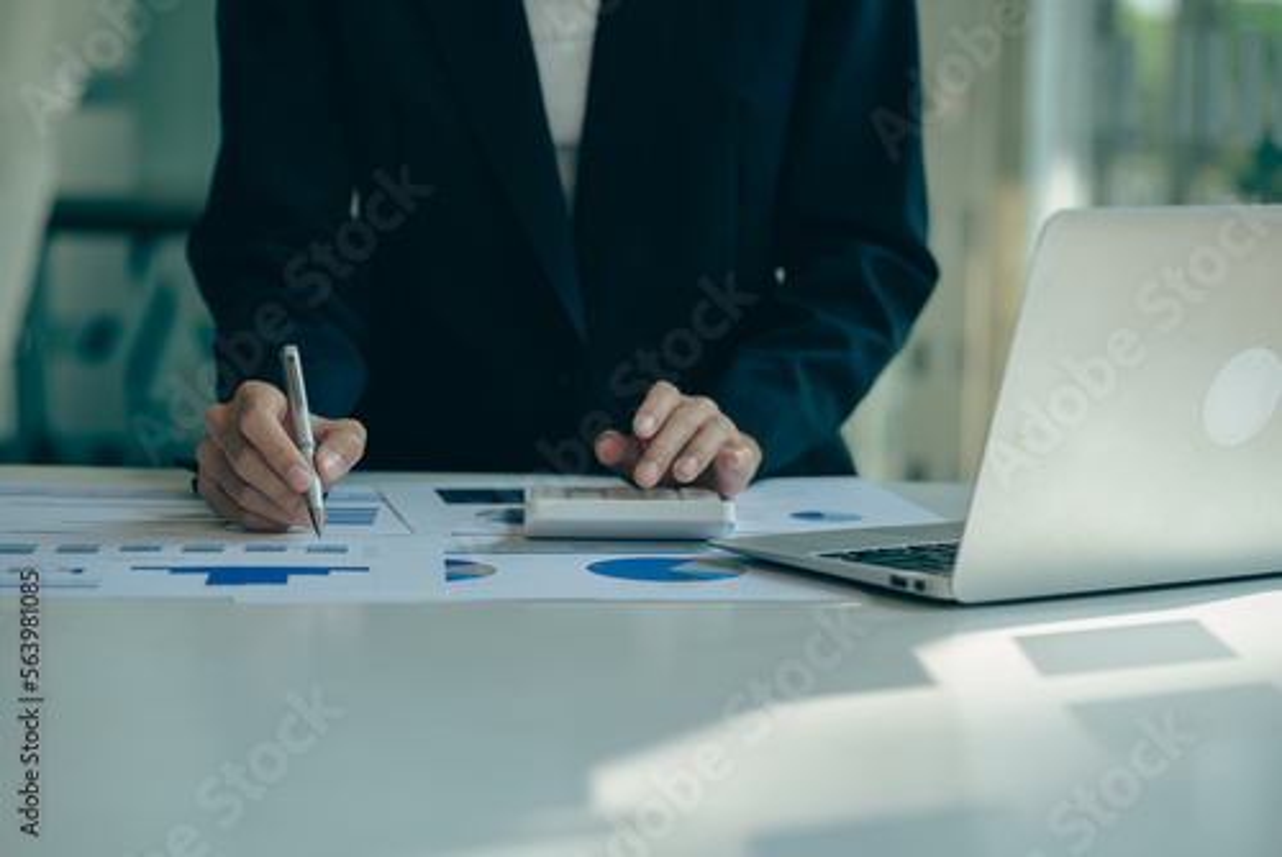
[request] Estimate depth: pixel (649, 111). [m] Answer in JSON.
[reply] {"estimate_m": 1.74}
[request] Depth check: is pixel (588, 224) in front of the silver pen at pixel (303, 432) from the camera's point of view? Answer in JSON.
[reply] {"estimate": false}
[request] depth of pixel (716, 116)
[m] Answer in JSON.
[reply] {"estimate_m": 1.75}
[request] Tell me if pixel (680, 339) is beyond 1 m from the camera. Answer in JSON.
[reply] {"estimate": true}
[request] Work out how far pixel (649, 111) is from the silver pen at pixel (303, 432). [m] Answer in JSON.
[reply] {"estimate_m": 0.51}
